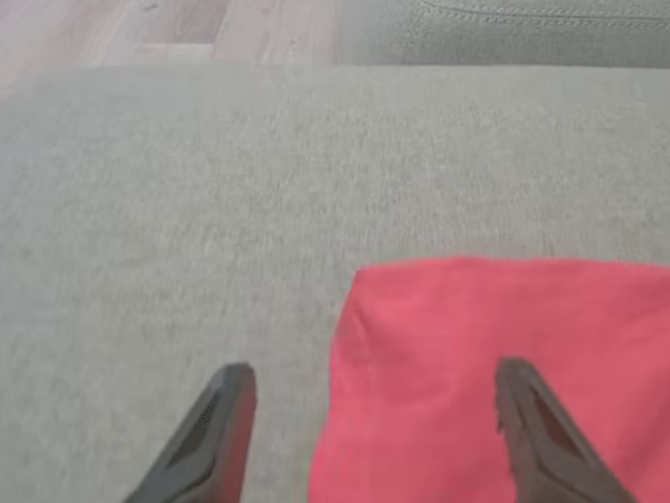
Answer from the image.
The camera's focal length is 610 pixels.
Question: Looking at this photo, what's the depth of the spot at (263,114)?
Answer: 30.1 centimeters

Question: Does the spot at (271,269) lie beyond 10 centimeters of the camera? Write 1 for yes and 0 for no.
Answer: 1

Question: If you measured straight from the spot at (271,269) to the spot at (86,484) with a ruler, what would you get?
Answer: 9.1 centimeters

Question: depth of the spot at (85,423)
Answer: 17.8 centimeters

